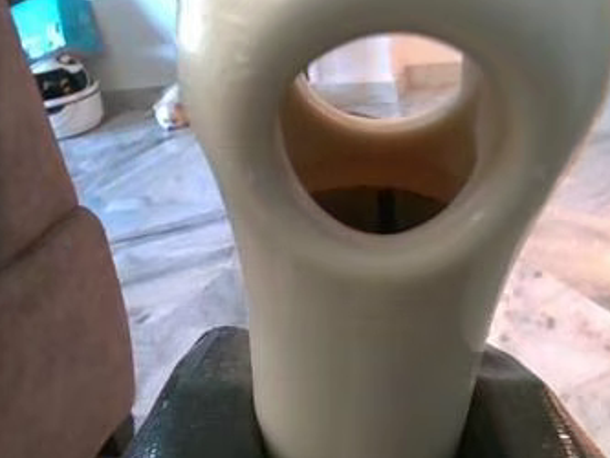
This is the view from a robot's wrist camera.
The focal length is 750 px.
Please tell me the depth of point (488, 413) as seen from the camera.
about 0.073 m
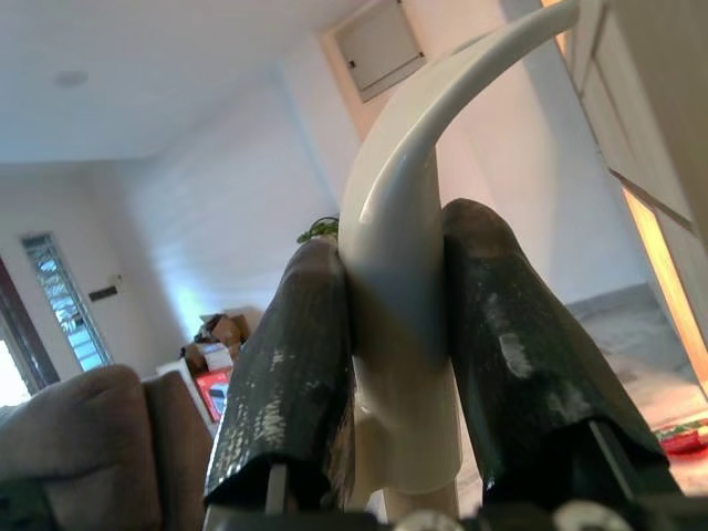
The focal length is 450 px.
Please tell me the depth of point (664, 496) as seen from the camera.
about 0.077 m
